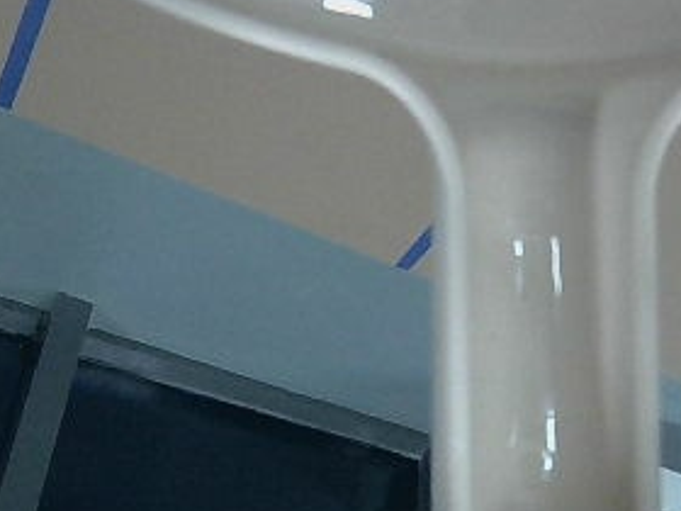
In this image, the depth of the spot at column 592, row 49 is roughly 168 millimeters.
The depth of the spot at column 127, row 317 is 1568 millimeters.
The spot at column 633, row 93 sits 151 millimeters from the camera.
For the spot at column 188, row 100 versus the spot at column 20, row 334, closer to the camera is the spot at column 188, row 100.
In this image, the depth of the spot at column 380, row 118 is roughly 574 millimeters.
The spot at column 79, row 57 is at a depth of 563 millimeters.
